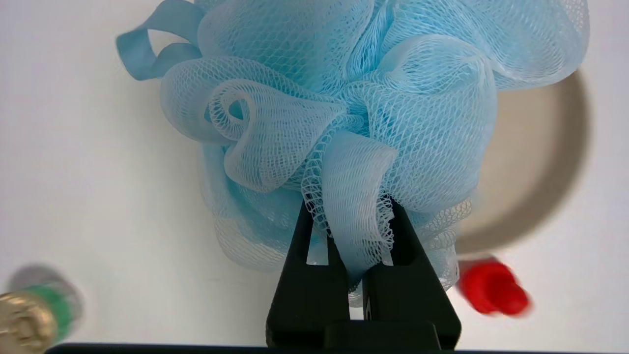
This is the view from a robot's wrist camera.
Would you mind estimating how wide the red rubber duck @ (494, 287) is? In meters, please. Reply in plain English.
Side to side, the width of the red rubber duck @ (494, 287) is about 0.045 meters.
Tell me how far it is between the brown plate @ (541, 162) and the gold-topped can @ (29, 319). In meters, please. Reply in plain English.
The gold-topped can @ (29, 319) lies at a distance from the brown plate @ (541, 162) of about 0.475 meters.
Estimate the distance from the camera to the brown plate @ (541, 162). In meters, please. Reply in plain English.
Relative to the camera, the brown plate @ (541, 162) sits at a depth of 0.290 meters.
